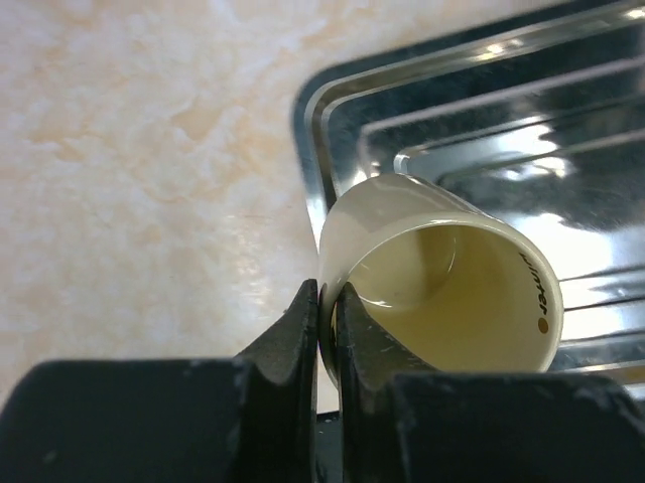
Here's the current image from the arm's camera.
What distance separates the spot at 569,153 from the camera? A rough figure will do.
25 centimeters.

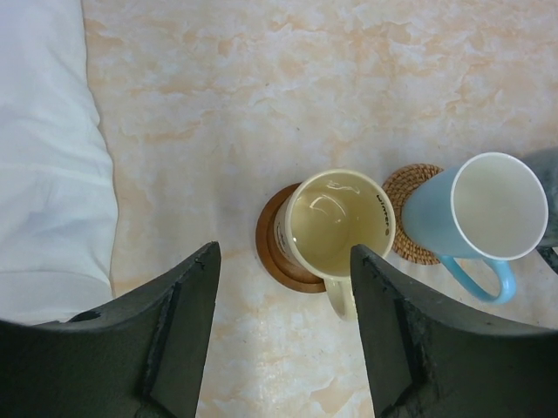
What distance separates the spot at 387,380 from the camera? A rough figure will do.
10 centimeters.

